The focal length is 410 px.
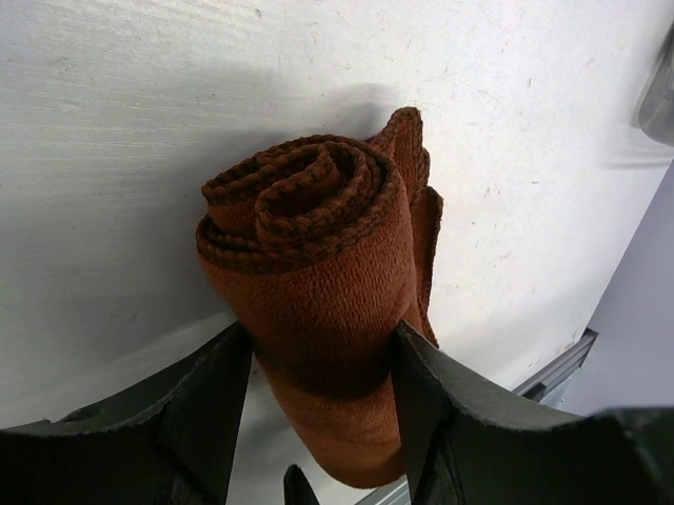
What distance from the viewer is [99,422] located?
6.3 cm

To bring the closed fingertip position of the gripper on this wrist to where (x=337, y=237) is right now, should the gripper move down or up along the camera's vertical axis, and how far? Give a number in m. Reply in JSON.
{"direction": "up", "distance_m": 0.029}

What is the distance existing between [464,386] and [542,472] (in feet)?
0.130

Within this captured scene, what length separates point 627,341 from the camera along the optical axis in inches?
26.61

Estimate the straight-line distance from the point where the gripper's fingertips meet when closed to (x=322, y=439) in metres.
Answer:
0.045

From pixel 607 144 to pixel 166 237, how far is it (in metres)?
0.371

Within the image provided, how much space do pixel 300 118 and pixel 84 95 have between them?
66 millimetres

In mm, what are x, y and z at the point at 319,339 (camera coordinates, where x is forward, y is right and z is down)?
(116, -7, 24)

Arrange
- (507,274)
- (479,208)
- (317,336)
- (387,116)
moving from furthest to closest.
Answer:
(507,274) → (479,208) → (387,116) → (317,336)

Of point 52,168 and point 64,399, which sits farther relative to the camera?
point 64,399

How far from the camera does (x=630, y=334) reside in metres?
0.670

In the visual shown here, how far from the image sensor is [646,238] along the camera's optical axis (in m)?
0.627

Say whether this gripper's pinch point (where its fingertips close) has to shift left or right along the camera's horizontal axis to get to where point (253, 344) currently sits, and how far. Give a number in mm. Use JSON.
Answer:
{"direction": "left", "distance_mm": 22}

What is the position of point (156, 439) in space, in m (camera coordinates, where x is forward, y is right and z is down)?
(0.068, -0.031, 0.031)

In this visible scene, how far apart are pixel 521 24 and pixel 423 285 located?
0.458 feet

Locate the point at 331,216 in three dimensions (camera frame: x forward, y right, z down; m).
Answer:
(0.103, -0.003, -0.010)

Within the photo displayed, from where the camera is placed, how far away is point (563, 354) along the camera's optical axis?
62.9 cm

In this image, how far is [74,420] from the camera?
6.6 centimetres

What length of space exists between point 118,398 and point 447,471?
0.065 m

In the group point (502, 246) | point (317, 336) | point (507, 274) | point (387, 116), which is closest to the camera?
point (317, 336)

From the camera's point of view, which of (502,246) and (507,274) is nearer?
(502,246)

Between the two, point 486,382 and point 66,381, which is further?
point 66,381

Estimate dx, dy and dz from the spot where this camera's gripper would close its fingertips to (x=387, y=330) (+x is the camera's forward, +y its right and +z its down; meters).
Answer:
(-0.020, 0.022, -0.001)

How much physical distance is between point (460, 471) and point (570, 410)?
33.61 inches

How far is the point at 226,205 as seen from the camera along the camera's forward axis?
4.43 inches

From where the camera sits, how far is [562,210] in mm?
350

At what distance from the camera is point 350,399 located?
13.6 cm
